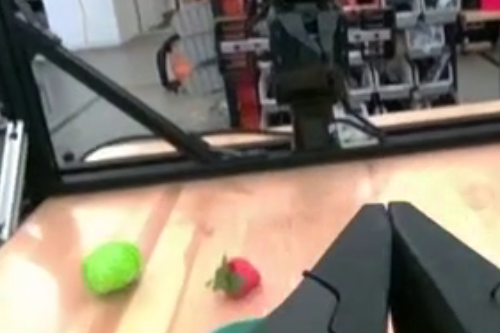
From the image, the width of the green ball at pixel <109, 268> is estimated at 4.9 cm.
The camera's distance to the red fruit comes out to 49.2 cm.
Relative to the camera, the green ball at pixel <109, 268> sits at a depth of 51.1 cm.
